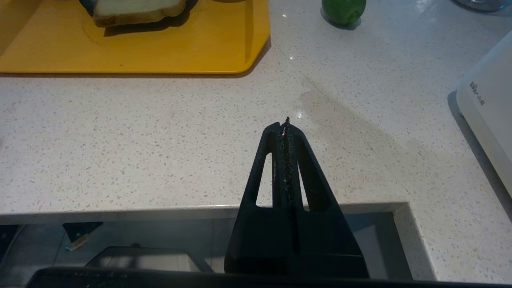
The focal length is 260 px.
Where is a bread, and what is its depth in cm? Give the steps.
Position in the image: (116, 12)
Endpoints: (93, 13), (179, 13)
Apparent size = 179 − 93 = 86 px
Actual size ≈ 12.6 cm
Depth = focal length × actual size ÷ apparent size = 260 × 12.6 ÷ 86 = 38.1 cm
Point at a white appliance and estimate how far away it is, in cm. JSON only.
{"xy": [484, 91], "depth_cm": 29.6}
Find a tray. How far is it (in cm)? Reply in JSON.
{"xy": [209, 41], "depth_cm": 40.5}
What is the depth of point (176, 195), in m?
0.274
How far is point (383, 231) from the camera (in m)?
0.285
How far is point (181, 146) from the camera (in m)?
0.305
